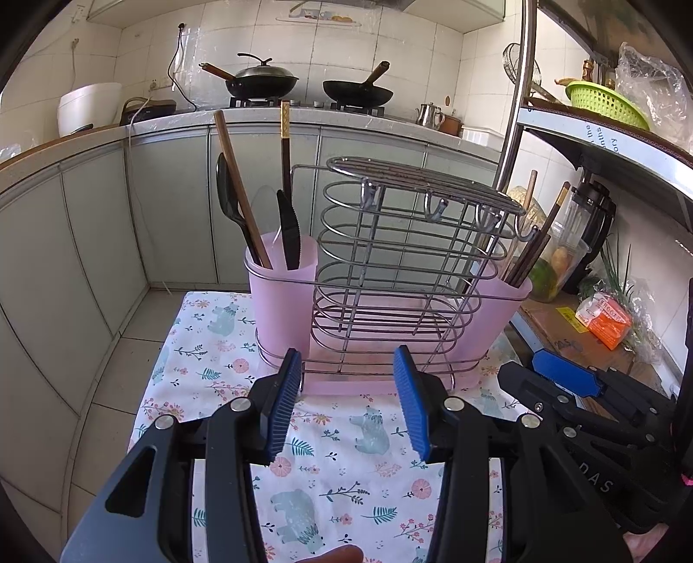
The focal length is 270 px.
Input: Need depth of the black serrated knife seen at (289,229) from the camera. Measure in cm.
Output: It's roughly 22 cm from the lens.
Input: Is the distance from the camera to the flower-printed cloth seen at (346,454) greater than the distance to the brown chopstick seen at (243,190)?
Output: Yes
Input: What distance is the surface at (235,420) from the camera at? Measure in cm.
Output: The surface at (235,420) sits about 7 cm away.
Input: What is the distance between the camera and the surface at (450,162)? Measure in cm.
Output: I'd say 91 cm.
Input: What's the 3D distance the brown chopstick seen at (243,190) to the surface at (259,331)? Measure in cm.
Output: Around 13 cm.
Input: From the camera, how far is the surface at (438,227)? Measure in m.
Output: The surface at (438,227) sits about 1.07 m away.
